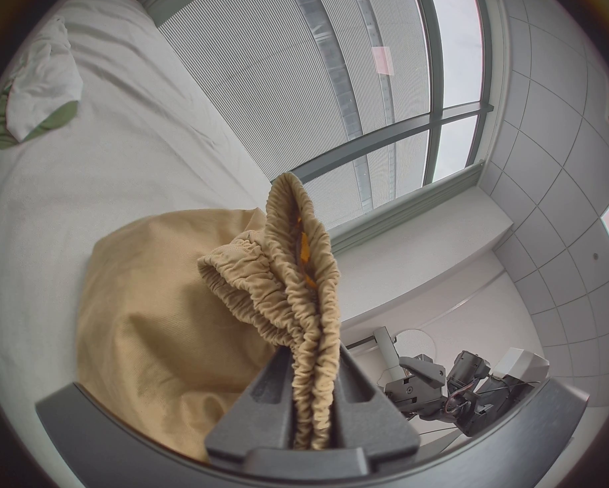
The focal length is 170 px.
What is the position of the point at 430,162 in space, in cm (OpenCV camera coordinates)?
(135.7, -88.4, 149.3)

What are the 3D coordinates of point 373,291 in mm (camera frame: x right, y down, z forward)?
(761, 519, 1781)

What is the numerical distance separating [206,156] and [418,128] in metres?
1.58

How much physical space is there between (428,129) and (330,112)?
91.2cm

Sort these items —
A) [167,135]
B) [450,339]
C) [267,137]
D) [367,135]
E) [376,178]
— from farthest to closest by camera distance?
[450,339] > [376,178] > [367,135] > [267,137] > [167,135]

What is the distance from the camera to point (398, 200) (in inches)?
65.62

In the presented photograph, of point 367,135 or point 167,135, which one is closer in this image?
point 167,135

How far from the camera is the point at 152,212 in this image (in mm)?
214

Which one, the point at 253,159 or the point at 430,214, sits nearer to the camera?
the point at 253,159

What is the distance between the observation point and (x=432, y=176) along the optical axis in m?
1.65

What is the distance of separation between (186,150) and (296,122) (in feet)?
3.04

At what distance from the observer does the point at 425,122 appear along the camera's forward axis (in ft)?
3.60

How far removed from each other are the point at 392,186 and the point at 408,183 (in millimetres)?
238

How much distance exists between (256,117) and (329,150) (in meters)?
0.61

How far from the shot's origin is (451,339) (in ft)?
5.60

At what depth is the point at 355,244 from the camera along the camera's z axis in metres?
1.98

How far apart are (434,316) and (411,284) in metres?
0.75

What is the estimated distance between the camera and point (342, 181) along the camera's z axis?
4.585ft

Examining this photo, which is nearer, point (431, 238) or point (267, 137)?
point (267, 137)

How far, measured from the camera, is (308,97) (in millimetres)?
903

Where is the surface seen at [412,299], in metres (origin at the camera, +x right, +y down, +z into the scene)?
(1.416, 0.729, 1.963)

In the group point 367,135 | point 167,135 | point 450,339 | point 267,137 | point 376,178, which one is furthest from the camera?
point 450,339

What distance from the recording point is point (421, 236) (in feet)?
5.96
